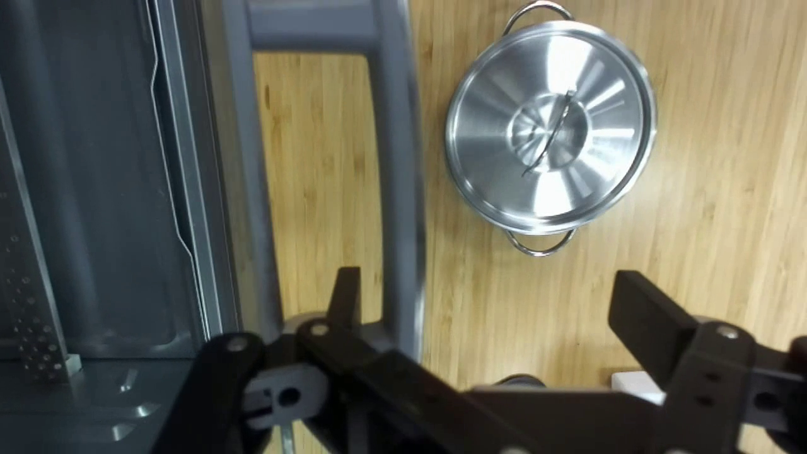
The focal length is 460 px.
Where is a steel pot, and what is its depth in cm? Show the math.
Pixel: (550, 125)
Opposite edges: (480, 212), (620, 42)
Apparent size = sqrt((620 - 480)^2 + (212 - 42)^2) = 220 px
Physical size: about 12.2 cm
Distance from the camera = focal length * physical size / apparent size = 460 * 12.2 / 220 = 25.5 cm
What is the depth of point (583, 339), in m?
0.361
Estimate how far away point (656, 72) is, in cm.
30.9
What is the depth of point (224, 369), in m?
0.099
